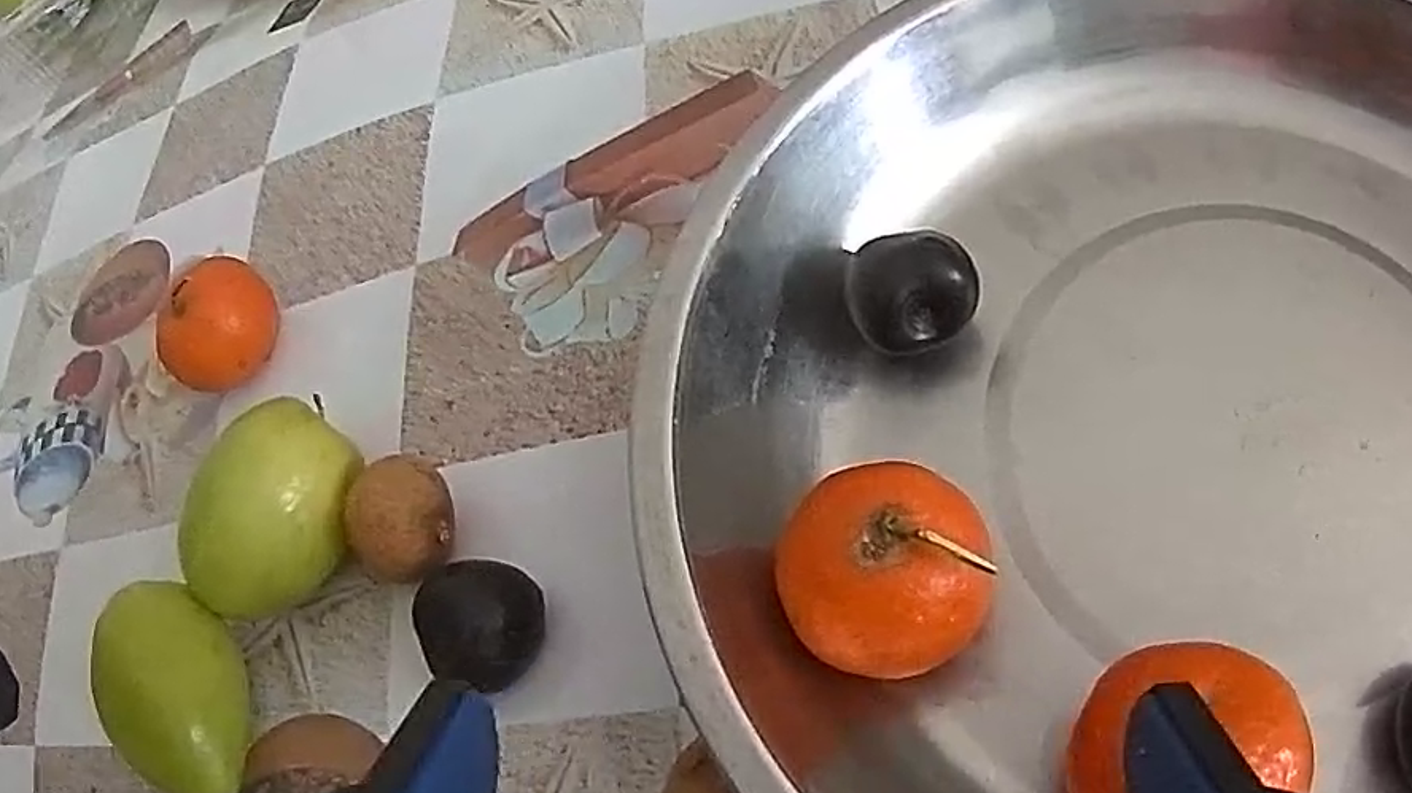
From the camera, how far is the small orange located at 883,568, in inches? That's 5.9 in.
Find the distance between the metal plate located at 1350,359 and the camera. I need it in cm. Close to 18.0 cm.
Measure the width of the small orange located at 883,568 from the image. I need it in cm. It measures about 3.5 cm.
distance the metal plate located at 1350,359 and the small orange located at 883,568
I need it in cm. Best guess: 11.2 cm.
